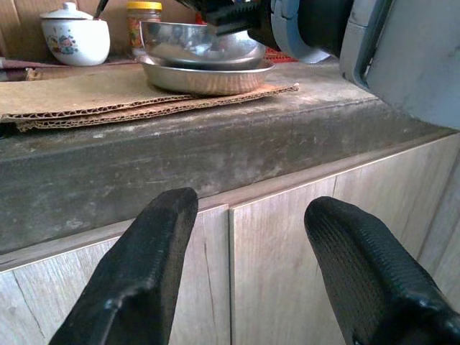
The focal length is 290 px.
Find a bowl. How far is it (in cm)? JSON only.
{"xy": [182, 46], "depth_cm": 28.9}
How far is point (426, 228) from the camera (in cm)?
61.4
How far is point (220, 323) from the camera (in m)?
0.389
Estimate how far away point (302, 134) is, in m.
0.317
